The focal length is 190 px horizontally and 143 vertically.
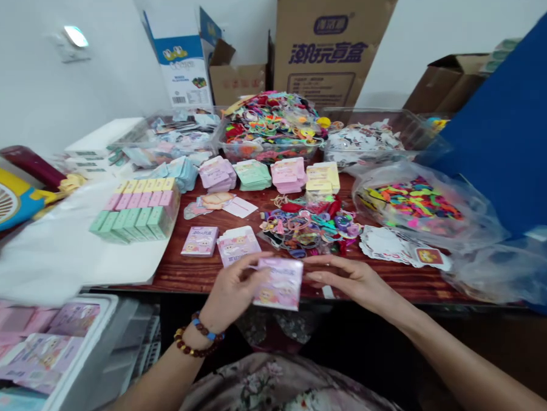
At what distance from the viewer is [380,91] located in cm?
139.6

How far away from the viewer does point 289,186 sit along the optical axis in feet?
1.75

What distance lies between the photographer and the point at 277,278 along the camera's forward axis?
29.2 cm

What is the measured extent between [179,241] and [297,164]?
1.380 feet

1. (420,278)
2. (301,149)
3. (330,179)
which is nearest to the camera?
(420,278)

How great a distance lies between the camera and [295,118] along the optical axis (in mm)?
591

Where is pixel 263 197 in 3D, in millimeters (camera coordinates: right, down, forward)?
(-32, -30, 561)

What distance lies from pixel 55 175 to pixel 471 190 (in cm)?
111.7

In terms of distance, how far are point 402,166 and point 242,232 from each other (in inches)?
17.22

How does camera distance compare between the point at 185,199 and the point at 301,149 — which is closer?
the point at 185,199

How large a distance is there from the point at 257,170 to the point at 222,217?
8.34 inches

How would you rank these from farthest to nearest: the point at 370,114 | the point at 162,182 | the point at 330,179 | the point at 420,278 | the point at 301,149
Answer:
the point at 370,114 → the point at 301,149 → the point at 330,179 → the point at 162,182 → the point at 420,278

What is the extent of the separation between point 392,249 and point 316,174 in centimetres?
30.4

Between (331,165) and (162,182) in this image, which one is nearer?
(162,182)

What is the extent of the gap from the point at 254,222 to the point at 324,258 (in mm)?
231

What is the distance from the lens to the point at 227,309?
228 millimetres

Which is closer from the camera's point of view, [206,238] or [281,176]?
[206,238]

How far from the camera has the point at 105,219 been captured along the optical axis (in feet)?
1.20

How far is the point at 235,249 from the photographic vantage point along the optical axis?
0.42 m

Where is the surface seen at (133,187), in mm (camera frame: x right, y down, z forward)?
(-357, -62, 446)

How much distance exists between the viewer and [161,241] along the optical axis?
1.362 ft

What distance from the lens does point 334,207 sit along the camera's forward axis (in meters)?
0.48

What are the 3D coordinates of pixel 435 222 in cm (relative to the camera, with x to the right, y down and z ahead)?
(35.2, 4.9, 46.8)
